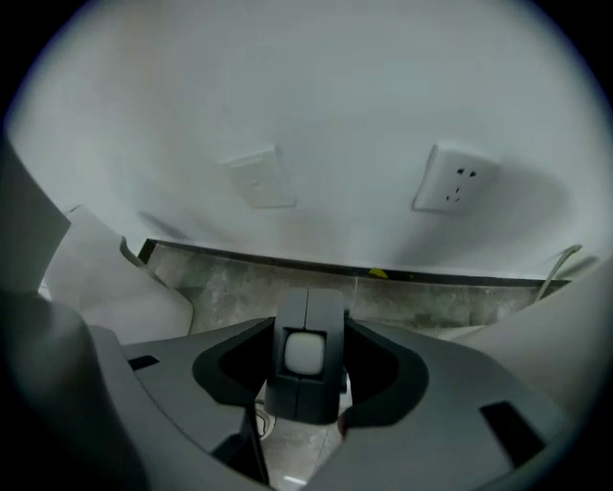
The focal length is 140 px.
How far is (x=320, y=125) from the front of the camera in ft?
0.39

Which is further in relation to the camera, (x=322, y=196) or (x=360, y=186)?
(x=322, y=196)

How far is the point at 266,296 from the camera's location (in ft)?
1.46

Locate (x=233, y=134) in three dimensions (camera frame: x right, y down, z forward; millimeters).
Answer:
(-89, -132, 135)

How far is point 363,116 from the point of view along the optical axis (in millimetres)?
105

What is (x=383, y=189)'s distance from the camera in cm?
16.9

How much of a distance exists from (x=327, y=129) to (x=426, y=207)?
0.561 ft

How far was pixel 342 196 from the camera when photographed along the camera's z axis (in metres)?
0.20

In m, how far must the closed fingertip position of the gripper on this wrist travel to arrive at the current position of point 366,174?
0.17

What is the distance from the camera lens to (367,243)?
27.7 centimetres

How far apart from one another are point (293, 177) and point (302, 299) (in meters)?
0.16

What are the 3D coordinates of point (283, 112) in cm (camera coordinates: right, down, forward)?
(-2.4, -13.1, 11.1)

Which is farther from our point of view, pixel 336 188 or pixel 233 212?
pixel 233 212

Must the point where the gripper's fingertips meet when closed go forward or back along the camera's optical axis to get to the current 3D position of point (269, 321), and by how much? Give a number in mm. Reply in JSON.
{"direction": "back", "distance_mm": 22}

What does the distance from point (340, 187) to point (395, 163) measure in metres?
0.07

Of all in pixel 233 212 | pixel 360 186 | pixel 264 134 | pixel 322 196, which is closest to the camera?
pixel 264 134

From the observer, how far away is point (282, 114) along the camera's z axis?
0.370 feet

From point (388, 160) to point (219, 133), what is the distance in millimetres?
202

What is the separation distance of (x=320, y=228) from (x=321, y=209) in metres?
0.05

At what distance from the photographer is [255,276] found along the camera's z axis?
0.48m

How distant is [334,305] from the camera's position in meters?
0.09

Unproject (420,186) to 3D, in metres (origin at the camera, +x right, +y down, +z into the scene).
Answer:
(0.142, -0.076, 0.149)

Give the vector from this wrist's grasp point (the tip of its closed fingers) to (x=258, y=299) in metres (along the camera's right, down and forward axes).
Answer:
(-0.159, 0.122, 0.342)

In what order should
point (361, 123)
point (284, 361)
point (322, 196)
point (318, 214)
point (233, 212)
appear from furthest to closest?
point (233, 212)
point (318, 214)
point (322, 196)
point (361, 123)
point (284, 361)

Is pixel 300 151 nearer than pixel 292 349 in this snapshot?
No

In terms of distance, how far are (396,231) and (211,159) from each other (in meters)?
0.32

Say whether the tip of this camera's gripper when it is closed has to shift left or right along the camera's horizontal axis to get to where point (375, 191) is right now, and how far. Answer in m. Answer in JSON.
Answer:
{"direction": "right", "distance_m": 0.097}
